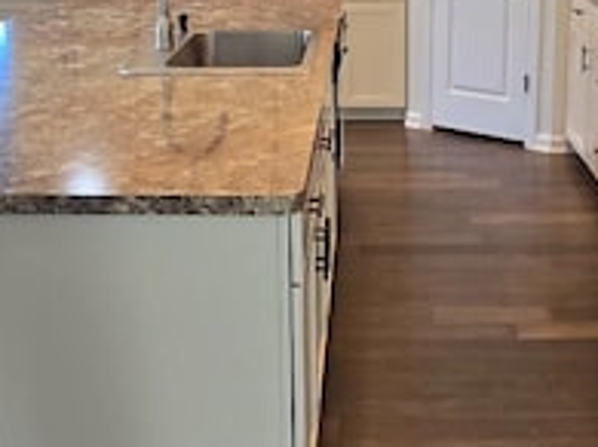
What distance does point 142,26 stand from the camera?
3.80 meters

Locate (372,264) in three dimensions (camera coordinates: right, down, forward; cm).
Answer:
(28, 15, 399)

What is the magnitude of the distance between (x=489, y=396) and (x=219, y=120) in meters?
1.19

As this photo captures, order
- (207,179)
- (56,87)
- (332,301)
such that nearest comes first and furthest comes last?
(207,179)
(56,87)
(332,301)

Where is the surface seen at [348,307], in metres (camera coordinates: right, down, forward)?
(0.17, 0.27, 3.63)

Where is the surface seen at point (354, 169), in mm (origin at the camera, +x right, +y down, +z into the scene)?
(276, -267, 5224)

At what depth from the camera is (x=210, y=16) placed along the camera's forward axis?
12.8 feet

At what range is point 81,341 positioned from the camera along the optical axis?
213 centimetres

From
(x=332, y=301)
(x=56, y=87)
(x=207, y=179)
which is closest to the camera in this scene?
(x=207, y=179)

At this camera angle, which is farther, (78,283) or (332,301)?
(332,301)

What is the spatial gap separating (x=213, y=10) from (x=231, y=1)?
22cm

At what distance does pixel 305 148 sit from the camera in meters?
2.20

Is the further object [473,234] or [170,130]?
[473,234]

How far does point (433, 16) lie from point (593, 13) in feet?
4.09

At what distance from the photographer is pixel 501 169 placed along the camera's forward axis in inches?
202

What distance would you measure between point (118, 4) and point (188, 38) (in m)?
1.02

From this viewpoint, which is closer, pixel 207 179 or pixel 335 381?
pixel 207 179

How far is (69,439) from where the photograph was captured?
2.19 m

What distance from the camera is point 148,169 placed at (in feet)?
6.84

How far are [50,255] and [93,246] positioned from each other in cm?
8

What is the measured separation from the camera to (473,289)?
3768mm

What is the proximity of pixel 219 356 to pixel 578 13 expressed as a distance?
3493 mm

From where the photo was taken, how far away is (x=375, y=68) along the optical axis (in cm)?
606
